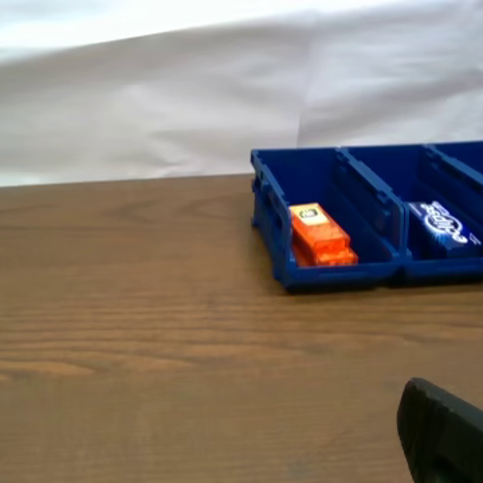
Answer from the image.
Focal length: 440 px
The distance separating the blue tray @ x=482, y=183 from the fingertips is 16.3in.
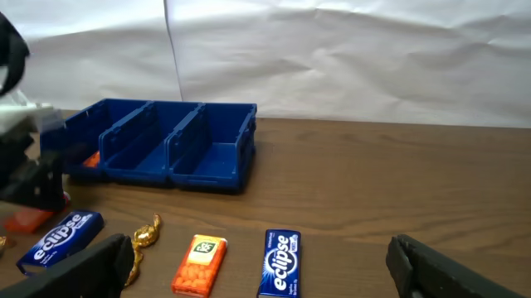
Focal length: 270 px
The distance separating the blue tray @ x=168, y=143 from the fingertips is 11.8in.
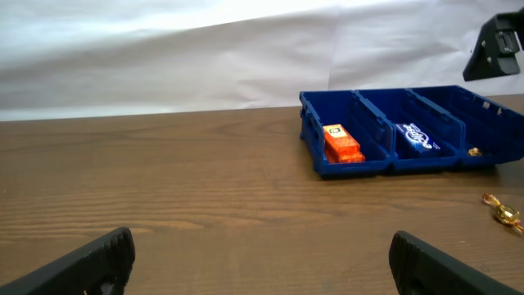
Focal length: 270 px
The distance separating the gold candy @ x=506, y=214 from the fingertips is 14.3in.
